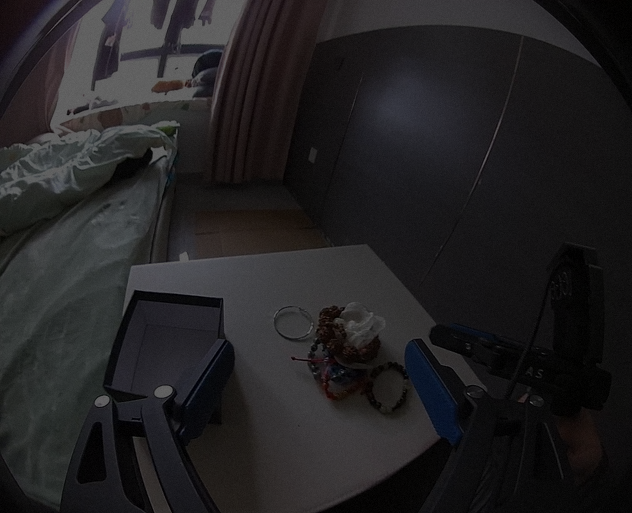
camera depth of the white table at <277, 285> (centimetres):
35
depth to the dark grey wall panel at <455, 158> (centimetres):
59
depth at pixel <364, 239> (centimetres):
104
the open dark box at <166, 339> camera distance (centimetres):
23
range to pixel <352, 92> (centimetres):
94
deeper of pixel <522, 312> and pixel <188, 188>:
pixel <188, 188>
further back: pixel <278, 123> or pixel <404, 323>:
pixel <278, 123>
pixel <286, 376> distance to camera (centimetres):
25
